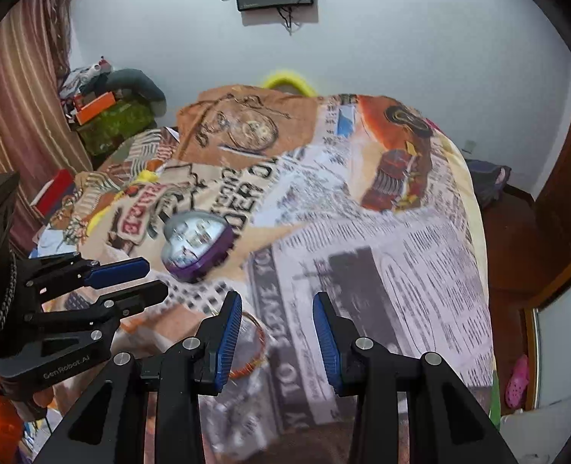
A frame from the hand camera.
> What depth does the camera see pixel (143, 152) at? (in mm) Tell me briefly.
The z-distance from the camera to pixel (143, 152) is 879 mm.
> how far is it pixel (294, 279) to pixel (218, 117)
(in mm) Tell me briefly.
The estimated distance from pixel (218, 117) to pixel (294, 279) is 494 mm.
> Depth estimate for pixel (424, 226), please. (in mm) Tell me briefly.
The camera depth at pixel (424, 226) is 287 mm.
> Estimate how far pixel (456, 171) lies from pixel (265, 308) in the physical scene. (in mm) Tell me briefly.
The 3D distance between pixel (265, 308) and pixel (456, 171) comes to 503 mm.
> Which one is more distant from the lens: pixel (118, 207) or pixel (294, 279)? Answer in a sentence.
Of pixel (118, 207) and pixel (294, 279), the more distant from the viewpoint is pixel (118, 207).
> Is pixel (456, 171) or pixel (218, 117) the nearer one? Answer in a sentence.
Between pixel (218, 117) and pixel (456, 171), the nearer to the camera turns out to be pixel (456, 171).
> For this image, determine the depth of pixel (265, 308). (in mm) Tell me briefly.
In camera coordinates, pixel (265, 308) has a depth of 212 mm.
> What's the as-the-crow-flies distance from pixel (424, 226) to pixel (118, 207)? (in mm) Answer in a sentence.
The segment joining pixel (424, 226) and pixel (118, 207) has a length of 516 mm.
